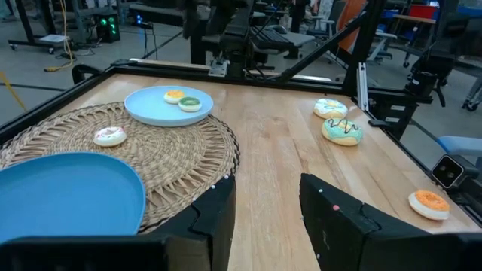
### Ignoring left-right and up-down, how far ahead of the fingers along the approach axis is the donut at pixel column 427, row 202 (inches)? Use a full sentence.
Measured along the approach axis, the fingertips are short of the donut at pixel column 427, row 202 by 7.6 in.

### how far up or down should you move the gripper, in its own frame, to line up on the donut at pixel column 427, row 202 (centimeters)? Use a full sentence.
The gripper's vertical error to the donut at pixel column 427, row 202, expressed in its own frame, is 14.7 cm down.

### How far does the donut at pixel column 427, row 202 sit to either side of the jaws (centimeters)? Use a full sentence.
The side offset from the fingertips to the donut at pixel column 427, row 202 works out to 25.0 cm right.

